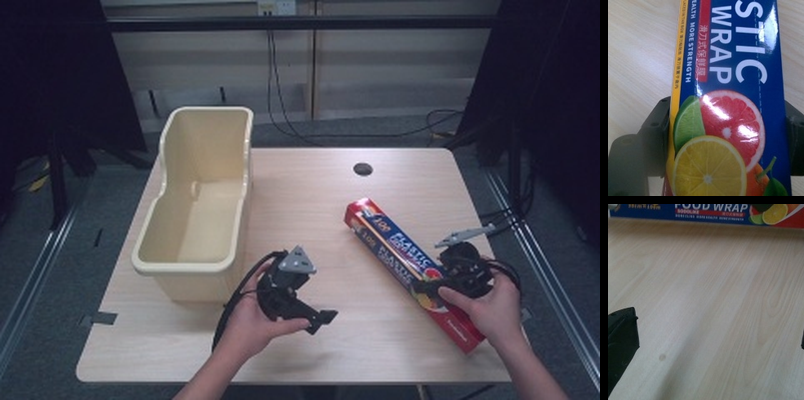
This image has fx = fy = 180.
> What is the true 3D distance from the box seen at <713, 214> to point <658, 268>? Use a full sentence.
Between the box seen at <713, 214> and point <658, 268>, the distance is 9.9 centimeters.
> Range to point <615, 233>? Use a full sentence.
Looking through the camera, point <615, 233> is about 23.4 centimeters away.
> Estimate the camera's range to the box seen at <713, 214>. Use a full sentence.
Looking through the camera, the box seen at <713, 214> is about 22.7 centimeters away.
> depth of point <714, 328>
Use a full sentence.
Point <714, 328> appears at a camera distance of 18.8 centimeters.
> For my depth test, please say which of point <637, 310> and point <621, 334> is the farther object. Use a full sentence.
Between point <637, 310> and point <621, 334>, the one lying at greater depth is point <637, 310>.
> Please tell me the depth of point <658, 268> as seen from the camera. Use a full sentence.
From the viewpoint of this photo, point <658, 268> is 21.6 centimeters away.
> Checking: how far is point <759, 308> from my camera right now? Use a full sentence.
The distance between the lens and point <759, 308> is 20.8 centimeters.
